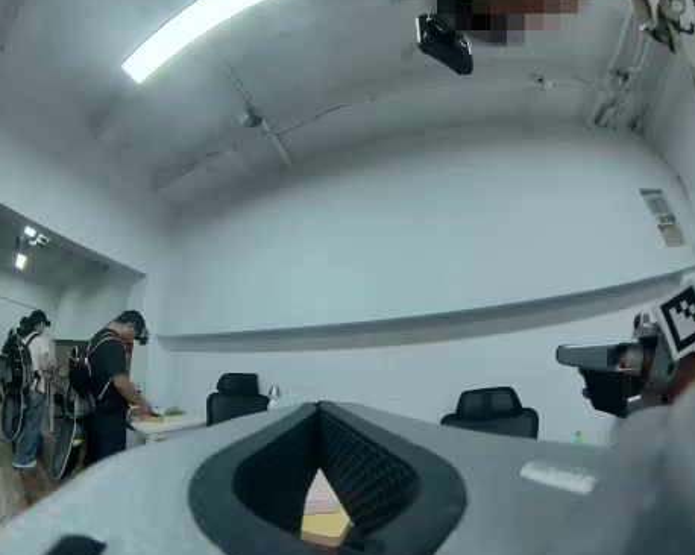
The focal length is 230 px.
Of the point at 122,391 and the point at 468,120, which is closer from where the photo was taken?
the point at 122,391

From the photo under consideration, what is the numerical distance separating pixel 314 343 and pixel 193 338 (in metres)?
1.275

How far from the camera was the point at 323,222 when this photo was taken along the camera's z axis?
5.777 feet

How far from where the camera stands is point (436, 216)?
156.0cm

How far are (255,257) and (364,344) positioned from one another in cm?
112.8

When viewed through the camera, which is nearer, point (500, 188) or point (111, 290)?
point (500, 188)

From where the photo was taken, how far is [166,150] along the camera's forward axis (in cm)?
182.7

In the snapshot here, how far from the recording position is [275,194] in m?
2.020

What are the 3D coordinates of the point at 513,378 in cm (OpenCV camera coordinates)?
(104.0, 59.1, 121.0)

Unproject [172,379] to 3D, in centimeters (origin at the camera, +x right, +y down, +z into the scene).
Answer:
(-171.9, 101.8, 173.6)

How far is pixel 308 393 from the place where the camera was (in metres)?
1.452

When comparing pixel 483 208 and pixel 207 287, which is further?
pixel 207 287

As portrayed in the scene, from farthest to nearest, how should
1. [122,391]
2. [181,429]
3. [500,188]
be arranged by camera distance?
[500,188]
[181,429]
[122,391]

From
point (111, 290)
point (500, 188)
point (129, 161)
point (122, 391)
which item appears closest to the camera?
point (122, 391)

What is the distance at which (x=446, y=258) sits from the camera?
143.7cm

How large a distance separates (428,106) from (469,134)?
0.420 m

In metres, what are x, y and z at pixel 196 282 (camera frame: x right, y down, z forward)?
(-1.433, 0.034, 1.896)

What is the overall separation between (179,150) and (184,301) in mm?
1612

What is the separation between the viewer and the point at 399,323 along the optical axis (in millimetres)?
1496

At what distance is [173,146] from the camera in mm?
1808

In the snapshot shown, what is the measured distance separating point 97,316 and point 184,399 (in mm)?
2634

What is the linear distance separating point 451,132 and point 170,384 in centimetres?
355.2

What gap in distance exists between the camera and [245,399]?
1423mm
